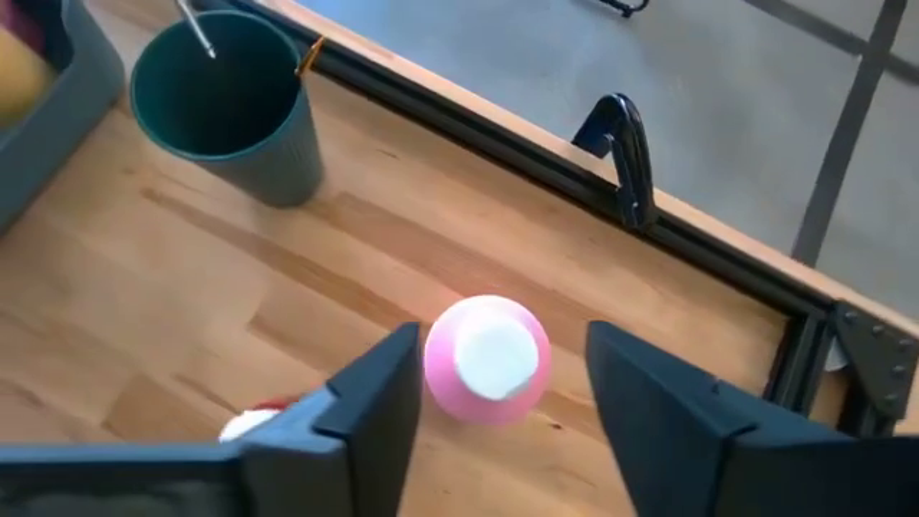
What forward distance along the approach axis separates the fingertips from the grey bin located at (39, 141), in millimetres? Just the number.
194
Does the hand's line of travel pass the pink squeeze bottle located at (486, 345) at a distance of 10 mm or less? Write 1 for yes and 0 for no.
0
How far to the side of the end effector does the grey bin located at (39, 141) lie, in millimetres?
276 left
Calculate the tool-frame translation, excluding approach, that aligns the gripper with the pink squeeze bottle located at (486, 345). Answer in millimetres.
5 left, 25 down
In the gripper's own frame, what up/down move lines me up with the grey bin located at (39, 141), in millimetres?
23 up
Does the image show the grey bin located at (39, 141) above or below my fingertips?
above
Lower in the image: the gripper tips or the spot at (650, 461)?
the spot at (650, 461)
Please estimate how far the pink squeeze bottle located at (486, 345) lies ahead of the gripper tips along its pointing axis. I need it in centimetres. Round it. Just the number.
4
